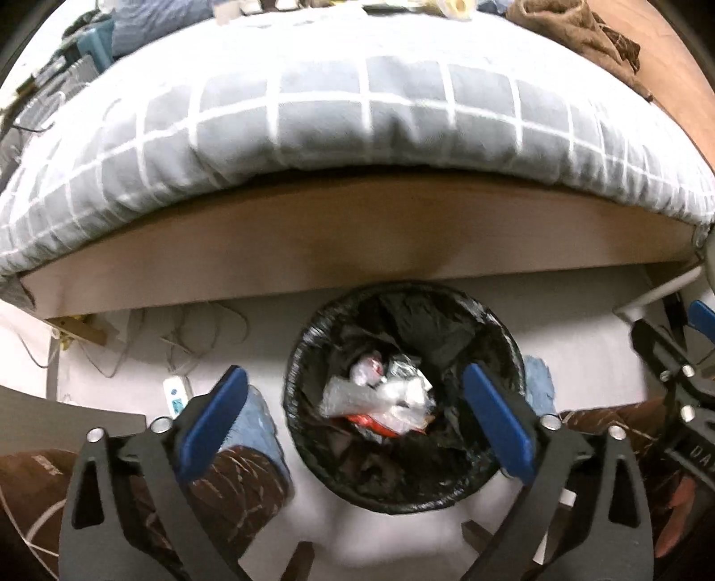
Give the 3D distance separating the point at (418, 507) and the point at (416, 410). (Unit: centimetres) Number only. 23.8
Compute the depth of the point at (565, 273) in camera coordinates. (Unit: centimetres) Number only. 61.0
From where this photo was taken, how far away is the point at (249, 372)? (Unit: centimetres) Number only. 54.4
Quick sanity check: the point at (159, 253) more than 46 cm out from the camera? No.
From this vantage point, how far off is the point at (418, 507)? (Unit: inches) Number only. 9.0
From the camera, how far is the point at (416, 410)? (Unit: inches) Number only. 18.2
